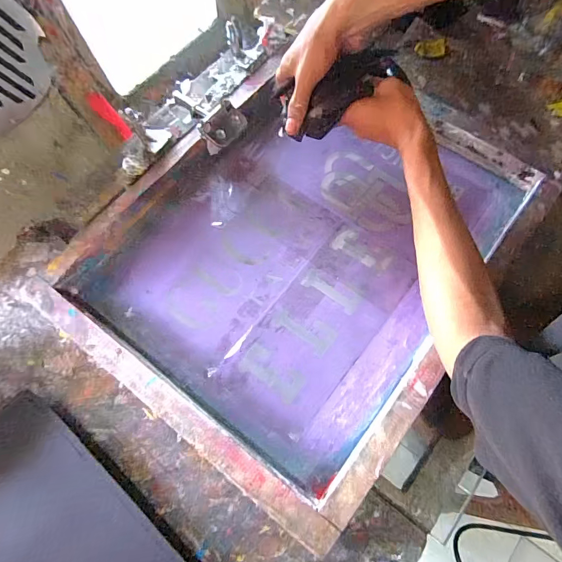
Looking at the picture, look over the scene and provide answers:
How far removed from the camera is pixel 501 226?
1.621 ft

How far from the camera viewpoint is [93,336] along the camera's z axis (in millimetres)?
450

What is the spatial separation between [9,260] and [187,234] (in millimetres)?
244

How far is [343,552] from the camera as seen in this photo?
1.234 feet

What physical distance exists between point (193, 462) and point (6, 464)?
0.210 meters

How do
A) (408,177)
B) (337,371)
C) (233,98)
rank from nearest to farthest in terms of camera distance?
(408,177) < (337,371) < (233,98)

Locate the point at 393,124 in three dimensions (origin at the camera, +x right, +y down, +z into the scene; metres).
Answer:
(0.127, -0.173, 0.412)

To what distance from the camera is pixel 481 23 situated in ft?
2.102

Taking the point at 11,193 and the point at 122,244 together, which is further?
the point at 11,193

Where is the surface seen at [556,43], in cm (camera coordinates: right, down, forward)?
(46.3, -39.8, 60.2)

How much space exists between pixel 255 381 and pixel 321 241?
0.208 m

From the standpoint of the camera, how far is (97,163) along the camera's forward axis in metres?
0.656

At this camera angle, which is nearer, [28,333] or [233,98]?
[28,333]

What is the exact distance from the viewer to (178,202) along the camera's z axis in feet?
1.781

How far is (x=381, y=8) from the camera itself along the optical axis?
0.370m

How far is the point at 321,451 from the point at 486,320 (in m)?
0.227

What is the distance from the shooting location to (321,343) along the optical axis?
46.2cm

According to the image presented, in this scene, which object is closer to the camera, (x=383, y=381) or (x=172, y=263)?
(x=383, y=381)

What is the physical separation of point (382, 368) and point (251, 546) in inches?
9.34

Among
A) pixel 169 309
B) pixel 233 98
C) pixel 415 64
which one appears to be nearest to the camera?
pixel 169 309

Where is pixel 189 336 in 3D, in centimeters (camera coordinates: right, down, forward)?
(-11.3, 7.1, 48.1)

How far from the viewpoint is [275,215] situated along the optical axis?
0.540m

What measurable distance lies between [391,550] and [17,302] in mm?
546
